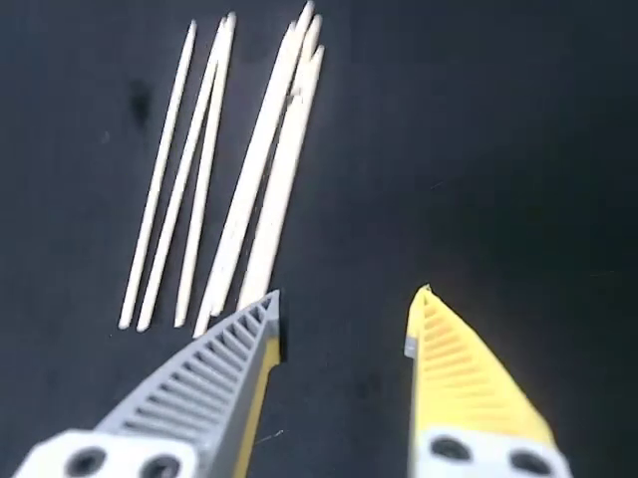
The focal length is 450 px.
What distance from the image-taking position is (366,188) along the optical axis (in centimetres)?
25.3

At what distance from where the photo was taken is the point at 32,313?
0.281m

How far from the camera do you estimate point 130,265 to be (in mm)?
273

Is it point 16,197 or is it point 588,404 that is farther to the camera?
point 16,197

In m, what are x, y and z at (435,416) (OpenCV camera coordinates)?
(0.024, 0.034, 0.085)

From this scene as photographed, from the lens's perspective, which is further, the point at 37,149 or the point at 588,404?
the point at 37,149

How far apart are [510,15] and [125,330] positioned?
0.933 feet

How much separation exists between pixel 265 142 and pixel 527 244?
0.504 feet

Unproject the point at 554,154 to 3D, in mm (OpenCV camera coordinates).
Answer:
(129, -41, 239)

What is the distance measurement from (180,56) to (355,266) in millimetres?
168

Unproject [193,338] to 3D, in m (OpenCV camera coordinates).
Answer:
(-0.066, 0.061, 0.262)

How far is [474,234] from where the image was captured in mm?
241

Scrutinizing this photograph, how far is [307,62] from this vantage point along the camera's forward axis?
26.6 cm

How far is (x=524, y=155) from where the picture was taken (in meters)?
0.241

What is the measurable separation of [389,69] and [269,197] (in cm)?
10.0

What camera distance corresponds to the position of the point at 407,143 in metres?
0.252

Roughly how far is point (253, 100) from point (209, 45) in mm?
46

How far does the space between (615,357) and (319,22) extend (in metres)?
0.240

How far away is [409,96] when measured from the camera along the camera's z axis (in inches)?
10.04

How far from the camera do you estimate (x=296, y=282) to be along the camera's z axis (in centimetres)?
25.4
